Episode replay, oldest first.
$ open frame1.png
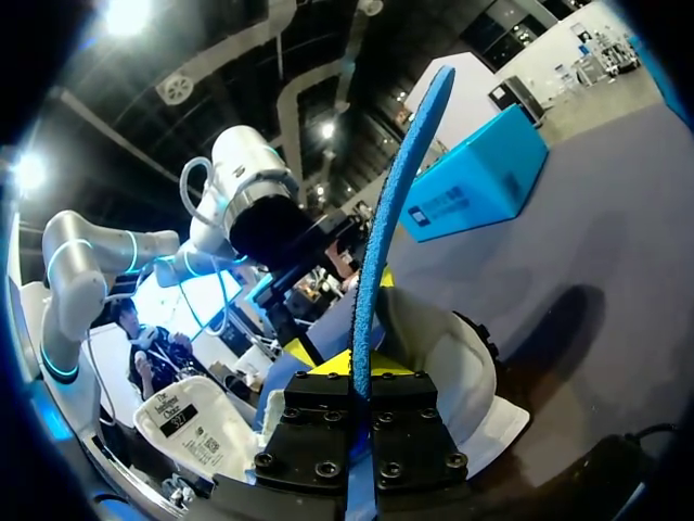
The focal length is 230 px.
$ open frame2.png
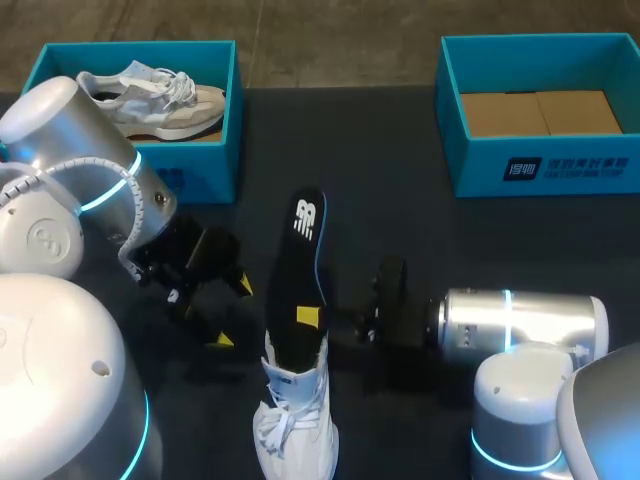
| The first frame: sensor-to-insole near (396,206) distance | 78 millimetres. |
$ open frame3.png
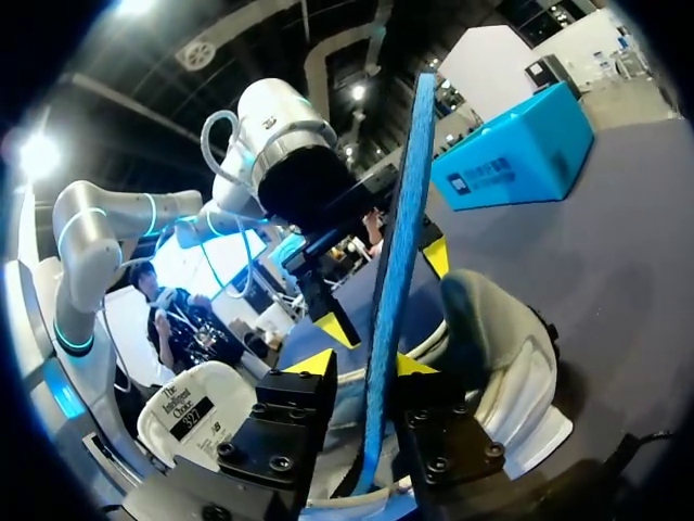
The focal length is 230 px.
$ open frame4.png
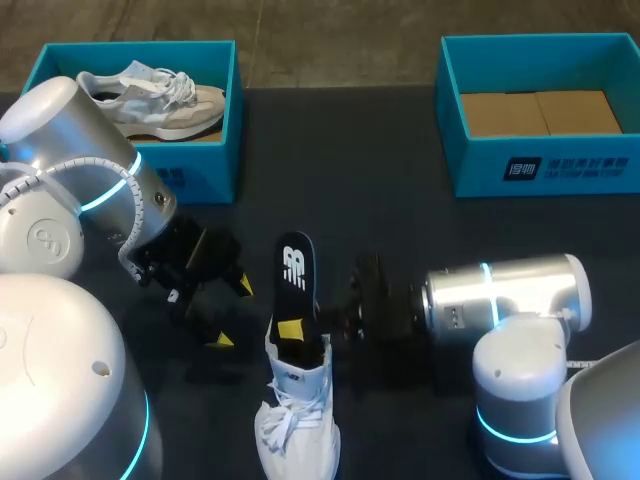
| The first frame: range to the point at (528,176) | 320 millimetres. |
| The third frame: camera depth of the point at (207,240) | 490 millimetres. |
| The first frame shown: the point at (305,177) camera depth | 7326 millimetres. |
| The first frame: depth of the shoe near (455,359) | 102 millimetres. |
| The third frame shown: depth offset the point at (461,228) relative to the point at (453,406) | 385 millimetres. |
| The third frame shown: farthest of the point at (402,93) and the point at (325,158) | The point at (402,93). |
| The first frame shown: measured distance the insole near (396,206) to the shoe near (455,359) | 80 millimetres. |
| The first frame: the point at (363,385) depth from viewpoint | 81 millimetres. |
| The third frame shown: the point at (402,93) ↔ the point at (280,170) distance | 8099 millimetres. |
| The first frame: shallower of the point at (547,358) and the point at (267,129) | The point at (547,358). |
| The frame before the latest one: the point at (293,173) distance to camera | 144 millimetres. |
